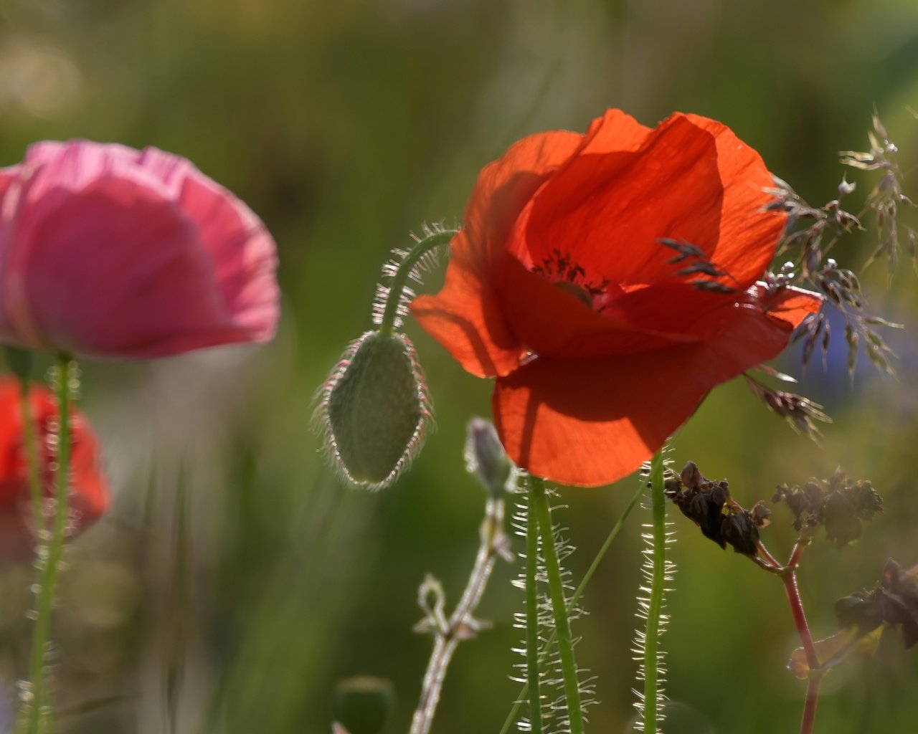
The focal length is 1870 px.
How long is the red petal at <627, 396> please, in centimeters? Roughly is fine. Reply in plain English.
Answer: 5 cm end to end.
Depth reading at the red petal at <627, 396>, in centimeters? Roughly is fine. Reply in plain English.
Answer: Looks like 29 cm.
